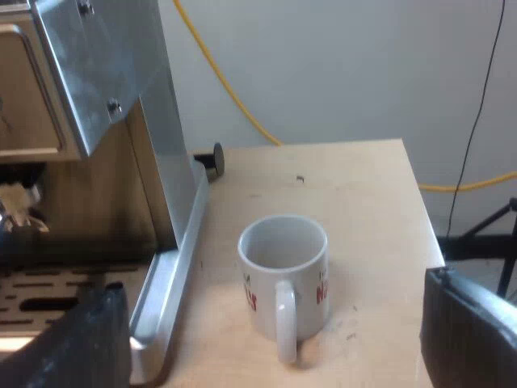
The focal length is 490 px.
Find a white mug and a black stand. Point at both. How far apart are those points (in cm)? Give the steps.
White mug: pixel (283, 248), depth ≈ 49.0 cm
Black stand: pixel (465, 246), depth ≈ 145.9 cm
Offset in the image plane ≈ 57.5 cm
Depth offset = 145.9 − 49.0 = 96.9 cm
Total distance = √(offset in the image plane² + depth offset²) = √(57.5² + 96.9²) = 112.7 cm
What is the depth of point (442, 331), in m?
0.10
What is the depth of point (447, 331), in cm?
9.7
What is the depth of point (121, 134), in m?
0.45
